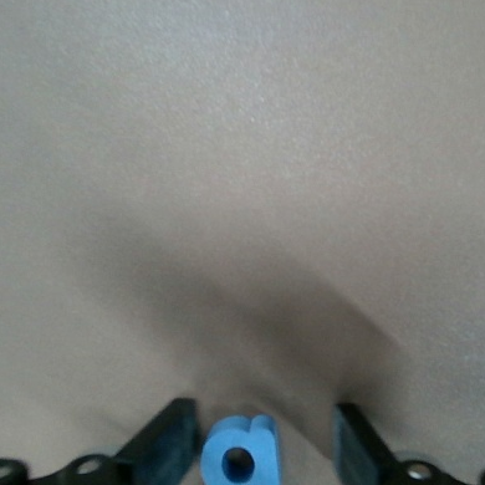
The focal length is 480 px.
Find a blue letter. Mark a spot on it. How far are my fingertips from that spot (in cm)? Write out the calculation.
Where the fingertips would meet: pixel (264, 433), depth: about 16.4 cm
Blue letter: pixel (239, 463), depth: about 15.1 cm
Ahead = object depth - fingertip depth = 15.1 - 16.4 = -1.3 cm
Right of the fingertips: about -0.7 cm
Down from the fingertips: about 0.4 cm
Total distance = sqrt(ahead^2 + right^2 + down^2) = sqrt((-1.3)^2 + (-0.7)^2 + 0.4^2) = 1.5 cm
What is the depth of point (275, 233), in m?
0.14
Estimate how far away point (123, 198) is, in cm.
14.3
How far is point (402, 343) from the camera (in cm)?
14.6
